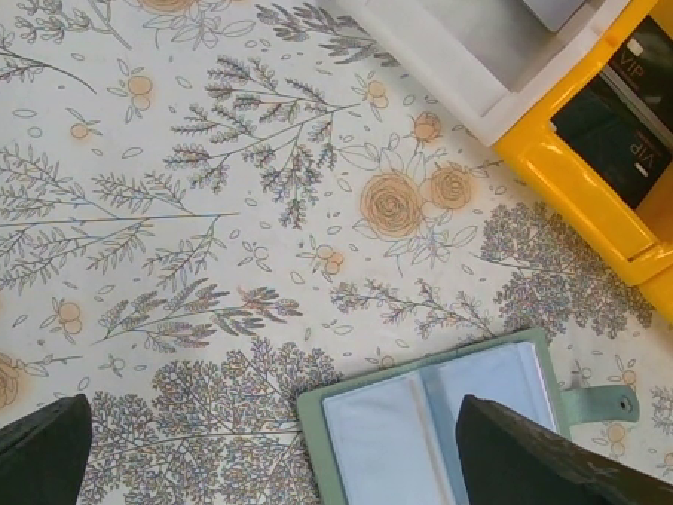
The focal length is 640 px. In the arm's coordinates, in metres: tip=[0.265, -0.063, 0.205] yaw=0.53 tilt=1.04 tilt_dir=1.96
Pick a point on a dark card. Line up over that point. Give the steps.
Dark card: pixel (600, 129)
Spot straight below the gripper: (196, 423)
Gap right in the image ≈ 0.254 m
Gap up in the image ≈ 0.186 m
Image right, in the arm's axes = (cos(yaw), sin(yaw)) = (cos(0.53), sin(0.53)) = (0.863, 0.506)
Image up, in the arm's axes = (-sin(yaw), cos(yaw)) = (-0.506, 0.863)
Move = gap right · image right + gap up · image up = 0.254 · (0.863, 0.506) + 0.186 · (-0.506, 0.863) = (0.125, 0.289) m
New position = tip + move = (0.265, -0.063) + (0.125, 0.289) = (0.390, 0.226) m
Length of the move = √(0.125² + 0.289²) = 0.315 m
Lined up before the move (within 0.02 m)? 0.315 ≥ 0.02, so no
